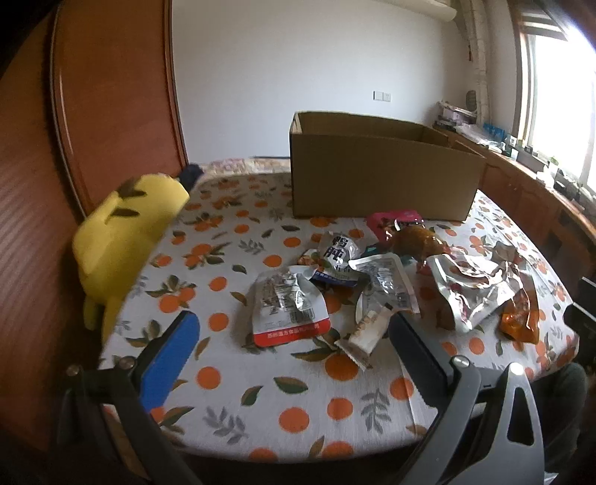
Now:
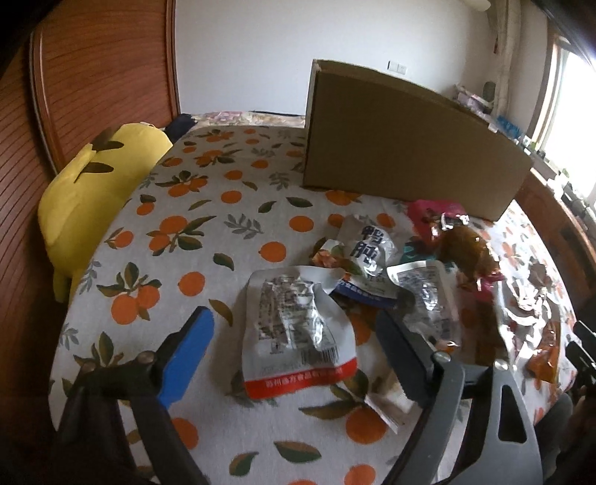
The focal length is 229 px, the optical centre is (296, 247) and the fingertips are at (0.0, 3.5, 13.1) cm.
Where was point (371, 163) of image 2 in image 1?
[340, 193]
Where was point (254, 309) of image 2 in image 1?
[260, 293]
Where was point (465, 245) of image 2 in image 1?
[412, 238]
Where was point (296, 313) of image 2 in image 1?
[285, 289]
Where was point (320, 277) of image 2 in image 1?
[302, 270]
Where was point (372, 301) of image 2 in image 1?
[339, 283]
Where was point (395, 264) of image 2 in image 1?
[356, 258]
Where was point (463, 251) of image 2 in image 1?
[411, 243]
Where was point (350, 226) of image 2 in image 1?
[326, 239]
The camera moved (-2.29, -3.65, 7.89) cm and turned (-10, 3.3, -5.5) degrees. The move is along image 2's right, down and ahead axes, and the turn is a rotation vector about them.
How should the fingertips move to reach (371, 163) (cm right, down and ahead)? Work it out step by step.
Same point in image 1: (340, 193)
Lens distortion: too large to triangulate
Depth by eye ≈ 20.8 cm
Right of the camera ≈ 7.5 cm
Down from the camera ≈ -8.4 cm
From the fingertips = (right, down, depth) - fingertips = (7.5, -8.4, 20.8) - (0.0, 3.5, 13.1) = (7.5, -11.9, 7.7) cm
Between the fingers? no
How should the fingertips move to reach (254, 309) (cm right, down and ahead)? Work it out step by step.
Same point in image 1: (260, 293)
Lens distortion: small
With the camera's turn undone = (260, 293) rotated by (10, -3.3, 5.5) degrees = (245, 249)
Disparity in y = 249 - 309 = -60 px
Pixels from centre = 249 - 247 = 2 px
Depth = (focal length * move down - pixels from centre * move ahead) / disparity = (229 * (-3.65) - 2 * 7.89) / (-60) = (-835.85 - 15.78) / (-60) = -851.63 / (-60) = 14.2 cm
Right of the camera ≈ -2.7 cm
Down from the camera ≈ 4.0 cm
From the fingertips = (right, down, depth) - fingertips = (-2.7, 4.0, 14.2) - (0.0, 3.5, 13.1) = (-2.7, 0.5, 1.1) cm
Between the fingers? maybe
